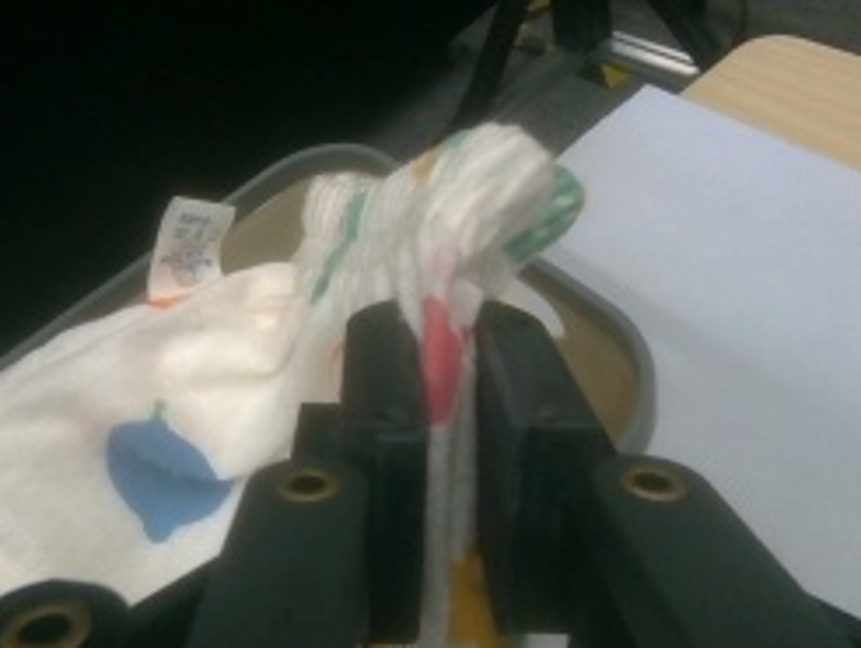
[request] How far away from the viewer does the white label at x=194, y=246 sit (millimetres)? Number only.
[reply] 181
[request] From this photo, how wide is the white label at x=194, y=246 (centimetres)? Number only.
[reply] 1.6
